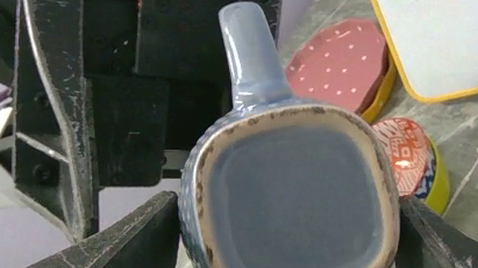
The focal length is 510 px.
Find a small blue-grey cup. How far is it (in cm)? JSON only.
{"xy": [289, 187], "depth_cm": 11.0}
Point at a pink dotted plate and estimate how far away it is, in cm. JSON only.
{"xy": [336, 67], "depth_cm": 68.9}
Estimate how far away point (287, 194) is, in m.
0.11
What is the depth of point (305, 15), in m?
0.90
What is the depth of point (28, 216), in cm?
79.8
